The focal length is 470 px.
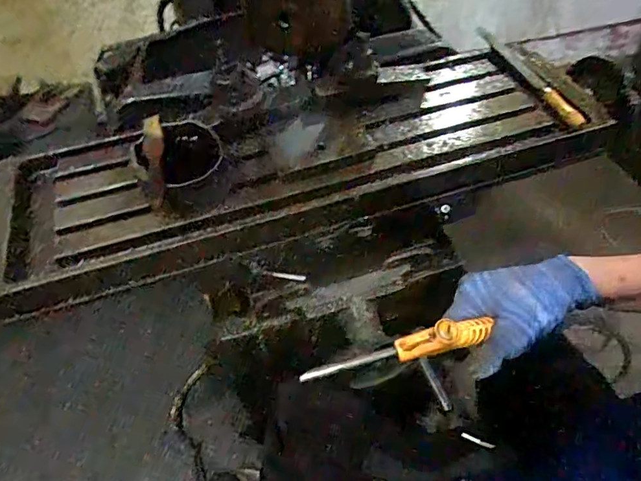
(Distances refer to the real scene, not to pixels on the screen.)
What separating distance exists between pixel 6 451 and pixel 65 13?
4.160 ft

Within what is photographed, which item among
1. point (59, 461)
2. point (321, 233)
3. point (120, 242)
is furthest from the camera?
point (59, 461)

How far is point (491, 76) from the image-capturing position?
2.331 ft

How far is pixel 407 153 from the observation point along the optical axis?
607mm

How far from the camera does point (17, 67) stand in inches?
60.02

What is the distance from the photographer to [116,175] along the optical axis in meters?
0.612

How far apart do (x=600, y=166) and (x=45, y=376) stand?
136.6cm

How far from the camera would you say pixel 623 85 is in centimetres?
68.2

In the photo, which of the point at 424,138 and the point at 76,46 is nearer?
the point at 424,138

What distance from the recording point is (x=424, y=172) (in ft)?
1.941

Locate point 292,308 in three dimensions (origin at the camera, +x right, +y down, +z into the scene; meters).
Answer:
(-0.039, 0.098, 0.673)

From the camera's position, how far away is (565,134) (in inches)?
24.54

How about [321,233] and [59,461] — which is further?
[59,461]

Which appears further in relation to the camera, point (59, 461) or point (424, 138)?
point (59, 461)

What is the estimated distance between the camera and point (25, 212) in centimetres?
57.2

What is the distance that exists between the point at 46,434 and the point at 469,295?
1.279 meters

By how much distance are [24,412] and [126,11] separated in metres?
1.246

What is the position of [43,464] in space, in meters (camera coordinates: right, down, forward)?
(-0.693, 0.561, 1.196)

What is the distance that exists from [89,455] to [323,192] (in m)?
1.063

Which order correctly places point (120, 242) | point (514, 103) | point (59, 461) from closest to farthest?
point (120, 242) < point (514, 103) < point (59, 461)

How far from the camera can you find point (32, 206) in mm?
579

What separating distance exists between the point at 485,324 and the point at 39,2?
1621mm

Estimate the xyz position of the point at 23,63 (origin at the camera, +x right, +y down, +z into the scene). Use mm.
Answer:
(-935, -556, 1505)
